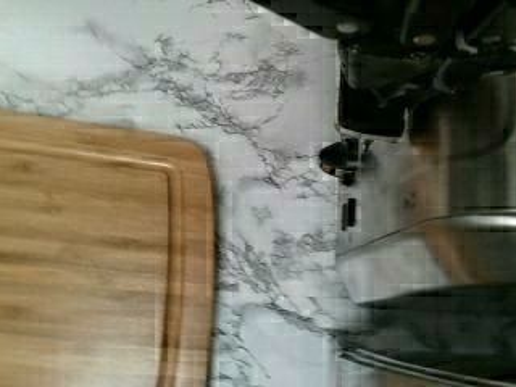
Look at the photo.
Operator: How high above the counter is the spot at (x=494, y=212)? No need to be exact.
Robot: About 175mm.
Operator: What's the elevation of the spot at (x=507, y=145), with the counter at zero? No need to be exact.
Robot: About 179mm.
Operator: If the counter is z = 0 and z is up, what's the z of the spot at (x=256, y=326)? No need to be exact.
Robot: About 0mm.
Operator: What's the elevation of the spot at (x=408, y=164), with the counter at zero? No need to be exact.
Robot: About 144mm.
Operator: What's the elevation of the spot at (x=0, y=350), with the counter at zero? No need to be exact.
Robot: About 18mm.
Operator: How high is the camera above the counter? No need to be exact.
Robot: About 321mm.
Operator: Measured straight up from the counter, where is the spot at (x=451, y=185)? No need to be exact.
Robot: About 165mm.
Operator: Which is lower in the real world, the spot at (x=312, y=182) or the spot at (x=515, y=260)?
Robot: The spot at (x=312, y=182).
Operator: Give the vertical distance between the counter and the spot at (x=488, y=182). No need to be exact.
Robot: About 175mm.
